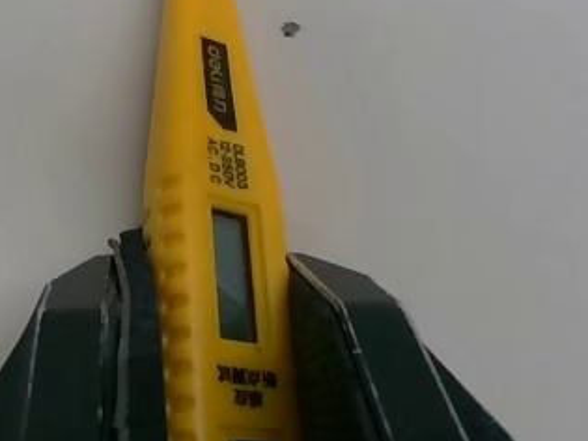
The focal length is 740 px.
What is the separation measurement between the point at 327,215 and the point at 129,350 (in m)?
0.050

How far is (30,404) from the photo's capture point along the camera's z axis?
2.38 inches

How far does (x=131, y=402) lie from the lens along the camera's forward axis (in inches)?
2.57

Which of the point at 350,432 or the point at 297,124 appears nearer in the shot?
the point at 350,432

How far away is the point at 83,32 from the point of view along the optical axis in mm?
107

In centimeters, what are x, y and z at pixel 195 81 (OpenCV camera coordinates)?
(-1.4, -1.9, 10.2)

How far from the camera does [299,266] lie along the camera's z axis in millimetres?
93

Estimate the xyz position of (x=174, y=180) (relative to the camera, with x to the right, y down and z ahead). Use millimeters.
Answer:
(-15, -5, 92)

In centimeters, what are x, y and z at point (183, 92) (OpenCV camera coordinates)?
(-1.5, -1.8, 10.0)

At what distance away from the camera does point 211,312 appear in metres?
0.083

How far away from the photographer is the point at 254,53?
12.2cm

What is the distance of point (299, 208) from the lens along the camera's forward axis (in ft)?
0.373

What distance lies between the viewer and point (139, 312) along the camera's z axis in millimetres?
76

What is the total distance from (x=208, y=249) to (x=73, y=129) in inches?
1.16

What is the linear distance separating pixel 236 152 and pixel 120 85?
0.069ft

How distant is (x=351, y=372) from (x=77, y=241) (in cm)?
4.3

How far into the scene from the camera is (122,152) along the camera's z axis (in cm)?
10.1

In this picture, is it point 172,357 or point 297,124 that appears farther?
point 297,124
